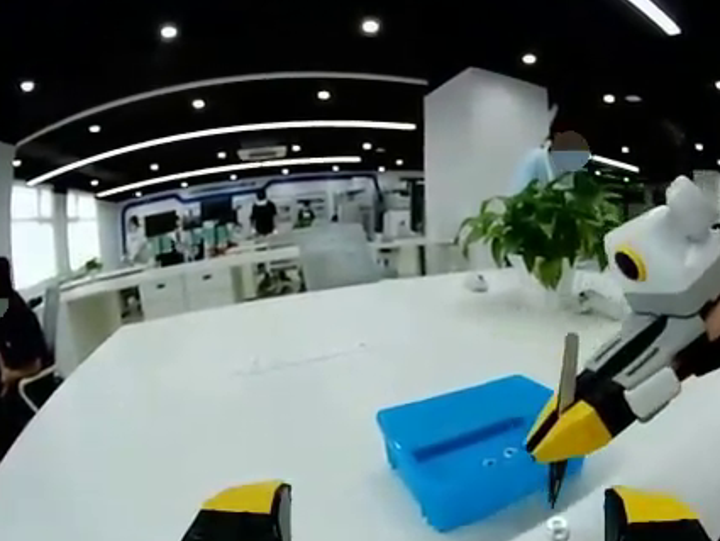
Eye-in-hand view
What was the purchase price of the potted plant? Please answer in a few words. The photo cannot tell.
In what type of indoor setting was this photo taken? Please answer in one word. Office
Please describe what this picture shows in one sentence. A robotic arm with a yellow-tipped gripper reaches over a blue container on a white table, with a leafy green plant and an open office space in the background.
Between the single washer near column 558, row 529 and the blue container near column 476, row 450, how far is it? ~0.123 meters
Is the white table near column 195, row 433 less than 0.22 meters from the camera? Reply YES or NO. NO
